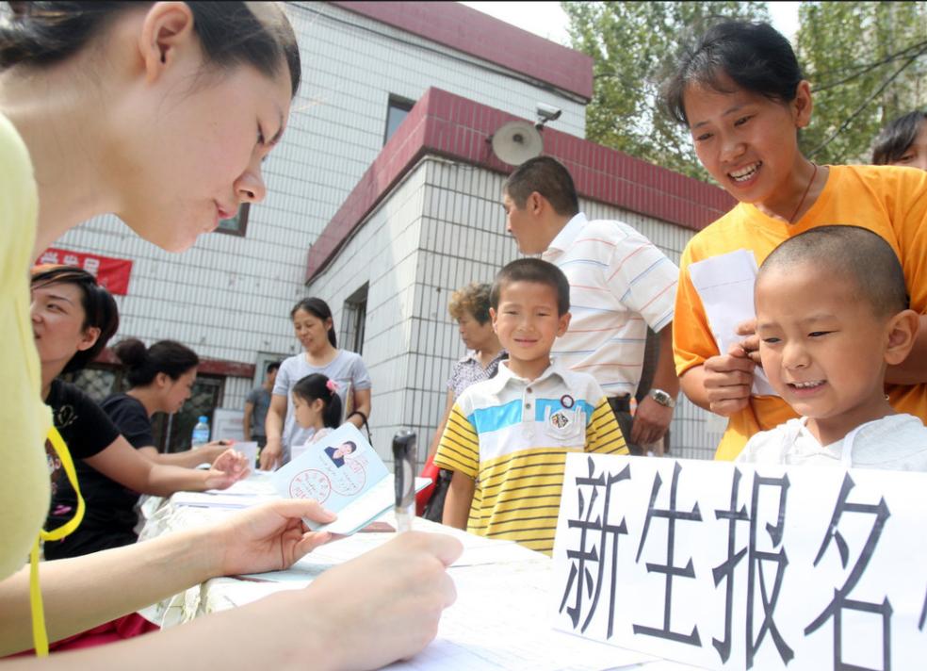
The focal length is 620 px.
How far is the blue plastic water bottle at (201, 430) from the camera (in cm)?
459.8
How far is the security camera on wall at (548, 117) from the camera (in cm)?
474.8
